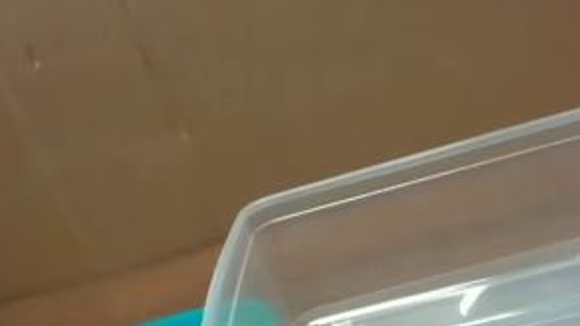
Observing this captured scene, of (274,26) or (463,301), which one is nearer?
(463,301)

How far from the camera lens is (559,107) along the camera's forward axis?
1.951 ft

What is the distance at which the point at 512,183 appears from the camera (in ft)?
1.35

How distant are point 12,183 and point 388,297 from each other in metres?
0.41

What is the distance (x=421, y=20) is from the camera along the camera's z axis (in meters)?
0.57

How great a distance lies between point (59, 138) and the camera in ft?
2.04

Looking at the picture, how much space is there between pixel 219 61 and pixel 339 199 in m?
0.23

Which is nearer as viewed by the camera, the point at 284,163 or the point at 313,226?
the point at 313,226

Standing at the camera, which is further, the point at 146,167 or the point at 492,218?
the point at 146,167

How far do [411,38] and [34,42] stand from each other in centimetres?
33.9

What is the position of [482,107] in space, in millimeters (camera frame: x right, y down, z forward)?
(177, -50, 597)

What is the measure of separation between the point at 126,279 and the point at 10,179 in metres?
0.15

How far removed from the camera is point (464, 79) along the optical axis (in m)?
0.59

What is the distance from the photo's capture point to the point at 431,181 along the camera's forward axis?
1.352ft

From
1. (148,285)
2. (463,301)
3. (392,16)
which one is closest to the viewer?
(463,301)

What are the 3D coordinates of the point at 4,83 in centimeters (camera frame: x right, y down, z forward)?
(-26.7, -7.4, 60.3)

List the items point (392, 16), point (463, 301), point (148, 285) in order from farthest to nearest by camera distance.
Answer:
point (148, 285) → point (392, 16) → point (463, 301)

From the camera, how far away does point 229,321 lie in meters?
0.32

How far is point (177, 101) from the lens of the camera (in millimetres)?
605

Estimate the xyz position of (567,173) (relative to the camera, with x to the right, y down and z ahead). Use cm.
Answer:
(17.6, 0.7, 40.8)

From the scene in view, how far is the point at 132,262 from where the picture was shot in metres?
0.67

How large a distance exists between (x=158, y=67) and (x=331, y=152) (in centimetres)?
17.9

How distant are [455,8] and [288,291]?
296mm
